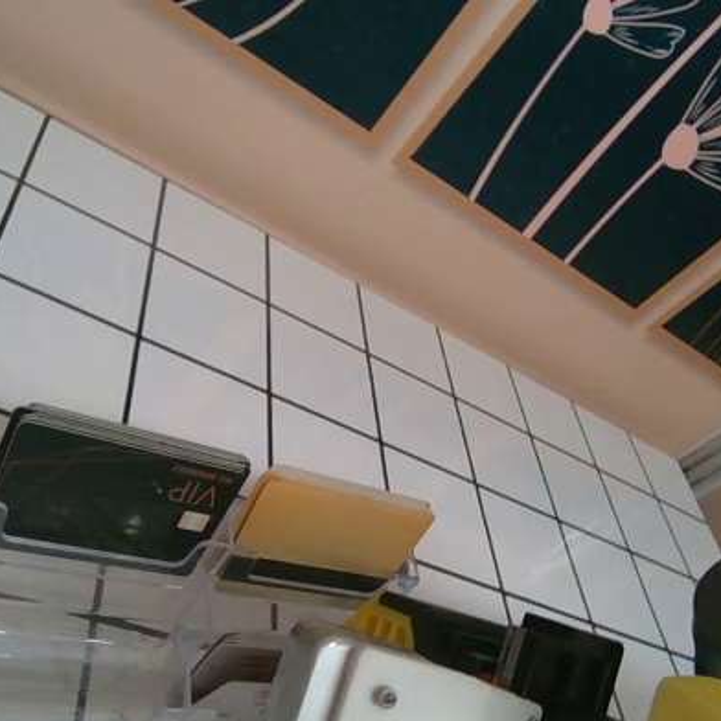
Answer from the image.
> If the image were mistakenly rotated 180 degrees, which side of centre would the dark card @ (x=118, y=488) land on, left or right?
right
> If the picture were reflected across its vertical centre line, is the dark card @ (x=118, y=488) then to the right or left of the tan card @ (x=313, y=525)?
right
